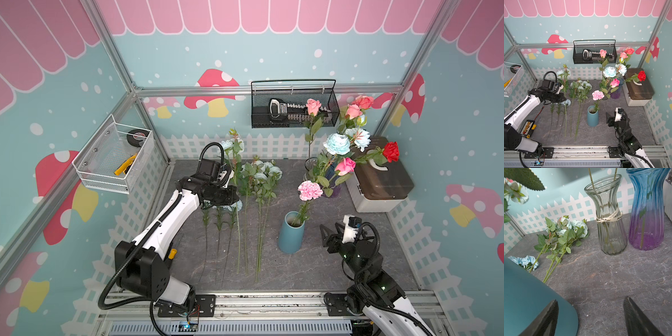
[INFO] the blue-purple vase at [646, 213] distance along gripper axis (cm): 22.3
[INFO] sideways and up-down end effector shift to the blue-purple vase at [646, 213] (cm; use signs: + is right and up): 15.6, 5.8
